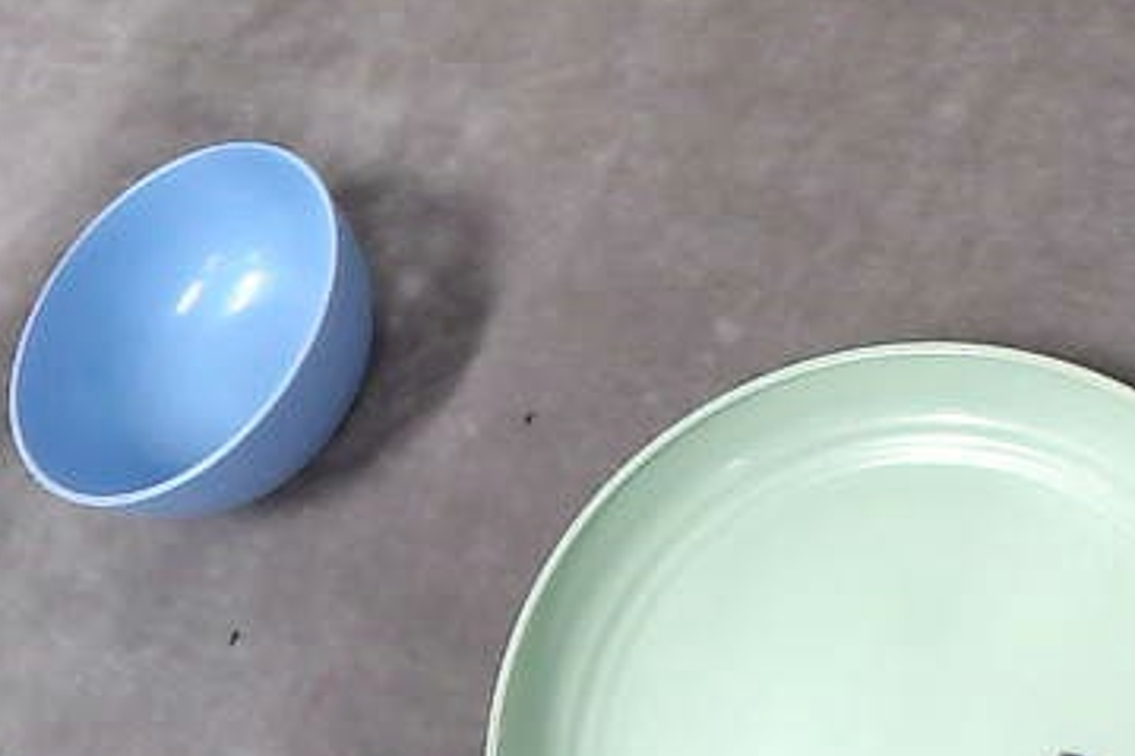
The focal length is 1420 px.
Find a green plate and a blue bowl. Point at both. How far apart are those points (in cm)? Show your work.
Green plate: at (902, 577), depth ≈ 36.2 cm
Blue bowl: at (194, 349), depth ≈ 52.2 cm
Gap across the image ≈ 22.9 cm
Depth gap = 52.2 - 36.2 = 16.0 cm
Distance = √(gap across the image² + depth gap²) = √(22.9² + 16.0²) = 27.9 cm
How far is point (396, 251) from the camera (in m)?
0.510
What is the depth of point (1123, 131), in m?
0.392
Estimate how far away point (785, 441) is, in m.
0.381
